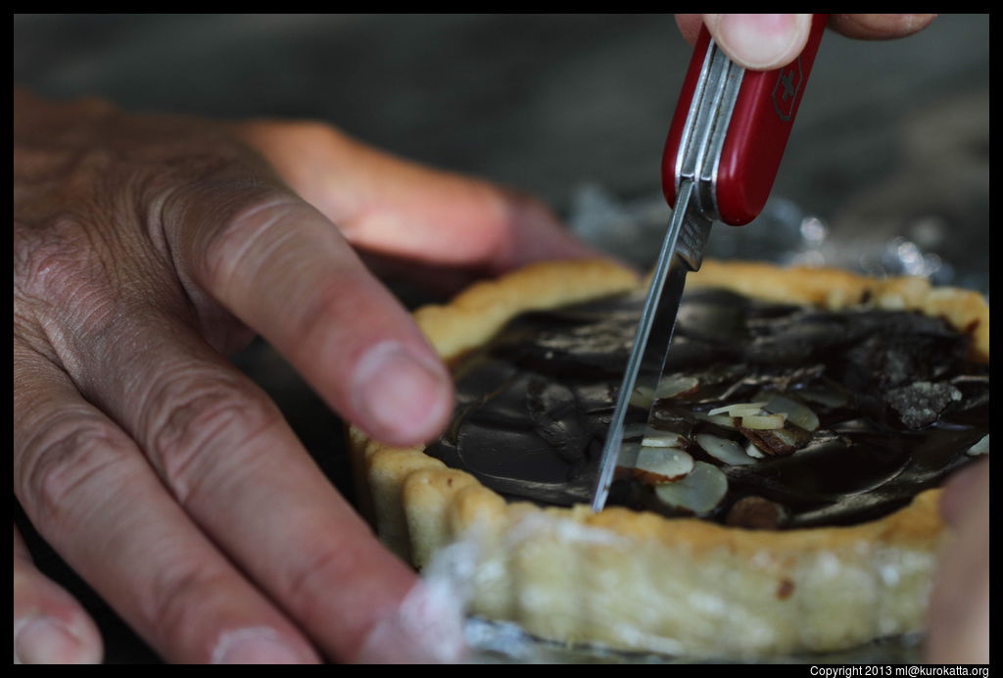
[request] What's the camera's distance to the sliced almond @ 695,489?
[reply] About 11.8 inches.
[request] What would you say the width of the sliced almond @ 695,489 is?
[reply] I'd say 0.3 inches.
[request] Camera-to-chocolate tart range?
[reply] It's roughly 11.4 inches from the lens.
